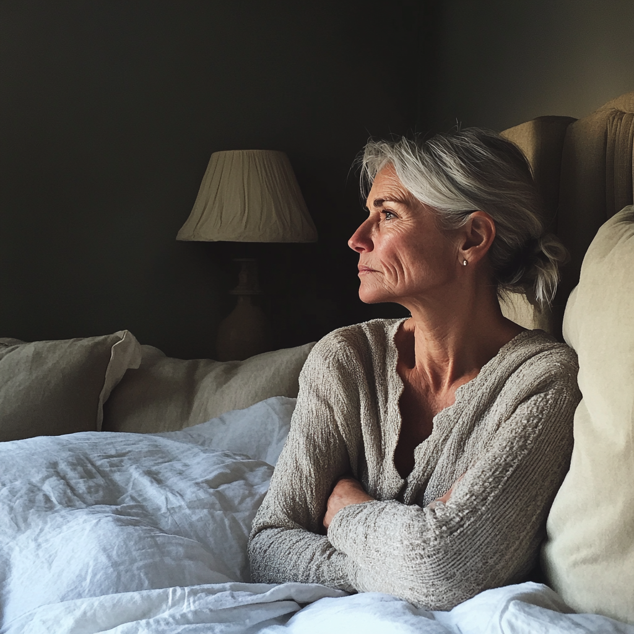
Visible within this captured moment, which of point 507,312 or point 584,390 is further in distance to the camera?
point 507,312

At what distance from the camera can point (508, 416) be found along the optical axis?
95 cm

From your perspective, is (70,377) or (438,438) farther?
(70,377)

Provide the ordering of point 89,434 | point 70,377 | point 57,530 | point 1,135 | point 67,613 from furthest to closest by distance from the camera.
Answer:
point 1,135, point 70,377, point 89,434, point 57,530, point 67,613

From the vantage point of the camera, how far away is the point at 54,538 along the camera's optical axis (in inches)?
38.8

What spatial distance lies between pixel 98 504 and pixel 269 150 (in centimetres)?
157

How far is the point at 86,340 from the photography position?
6.05 ft

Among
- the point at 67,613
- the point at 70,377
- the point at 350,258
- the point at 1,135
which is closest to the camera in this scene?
the point at 67,613

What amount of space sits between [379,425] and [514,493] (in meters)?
0.30

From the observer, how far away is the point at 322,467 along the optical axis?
1090 mm

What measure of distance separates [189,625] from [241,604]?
7cm

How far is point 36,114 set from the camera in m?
2.37

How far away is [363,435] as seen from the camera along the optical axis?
111 cm

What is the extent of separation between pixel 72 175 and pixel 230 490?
1.63 m

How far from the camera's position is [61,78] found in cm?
238

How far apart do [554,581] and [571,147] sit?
81 cm

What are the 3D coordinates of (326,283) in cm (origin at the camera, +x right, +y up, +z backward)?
(4, 14, -283)

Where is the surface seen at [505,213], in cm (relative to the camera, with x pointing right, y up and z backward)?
(30, 16, -109)

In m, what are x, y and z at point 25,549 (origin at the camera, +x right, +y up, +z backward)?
(-0.41, -0.33, -0.98)

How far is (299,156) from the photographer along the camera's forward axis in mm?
2734

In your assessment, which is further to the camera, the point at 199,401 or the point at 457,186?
the point at 199,401

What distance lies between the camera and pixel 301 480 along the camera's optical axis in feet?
3.56

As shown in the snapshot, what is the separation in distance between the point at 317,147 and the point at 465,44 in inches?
27.4
